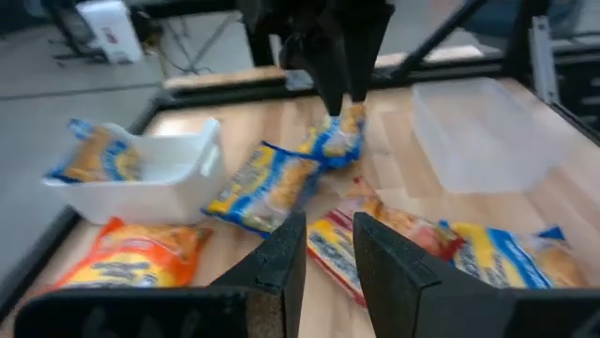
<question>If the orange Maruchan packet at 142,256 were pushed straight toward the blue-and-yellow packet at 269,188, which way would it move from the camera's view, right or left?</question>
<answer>Right</answer>
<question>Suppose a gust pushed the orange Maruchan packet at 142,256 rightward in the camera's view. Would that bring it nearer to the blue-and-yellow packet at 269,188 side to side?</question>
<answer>Yes</answer>
